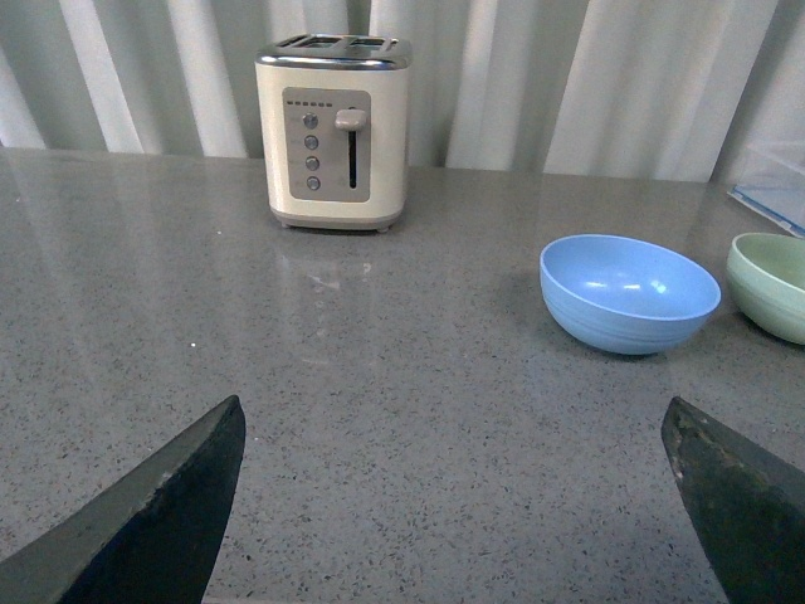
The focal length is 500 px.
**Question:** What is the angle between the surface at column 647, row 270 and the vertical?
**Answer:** 19°.

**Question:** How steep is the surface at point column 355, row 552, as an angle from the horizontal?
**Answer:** 0°.

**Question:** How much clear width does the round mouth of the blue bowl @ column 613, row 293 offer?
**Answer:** 12.5 centimeters.

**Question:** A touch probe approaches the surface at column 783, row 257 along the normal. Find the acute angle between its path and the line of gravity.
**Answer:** 68°.

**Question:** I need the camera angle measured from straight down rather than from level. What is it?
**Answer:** 59°.

